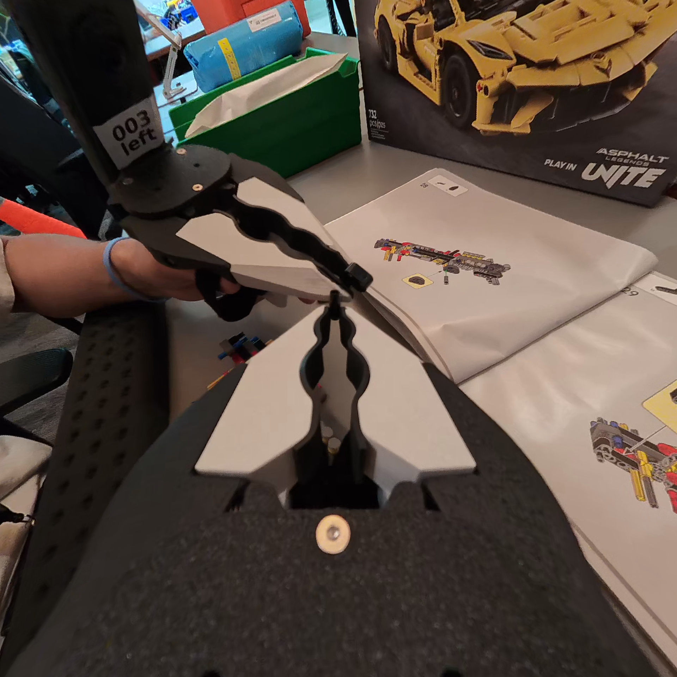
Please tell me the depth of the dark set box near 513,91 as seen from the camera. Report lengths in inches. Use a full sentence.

Relative to the camera, the dark set box near 513,91 sits at a depth of 11.2 inches.

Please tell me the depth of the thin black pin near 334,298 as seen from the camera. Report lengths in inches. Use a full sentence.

Relative to the camera, the thin black pin near 334,298 sits at a depth of 5.7 inches.

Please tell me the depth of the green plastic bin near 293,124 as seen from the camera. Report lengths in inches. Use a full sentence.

Relative to the camera, the green plastic bin near 293,124 sits at a depth of 16.3 inches.

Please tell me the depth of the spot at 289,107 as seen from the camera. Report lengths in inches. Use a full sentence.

Relative to the camera, the spot at 289,107 sits at a depth of 15.5 inches.

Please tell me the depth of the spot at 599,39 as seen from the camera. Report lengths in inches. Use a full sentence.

Relative to the camera, the spot at 599,39 sits at a depth of 8.7 inches.

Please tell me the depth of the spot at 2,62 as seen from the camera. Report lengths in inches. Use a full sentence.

Relative to the camera, the spot at 2,62 sits at a depth of 112.1 inches.

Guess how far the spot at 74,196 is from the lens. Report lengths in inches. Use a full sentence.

By my estimate, the spot at 74,196 is 38.4 inches from the camera.

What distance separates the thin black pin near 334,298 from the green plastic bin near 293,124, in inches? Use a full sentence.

The distance of the thin black pin near 334,298 from the green plastic bin near 293,124 is about 15.8 inches.

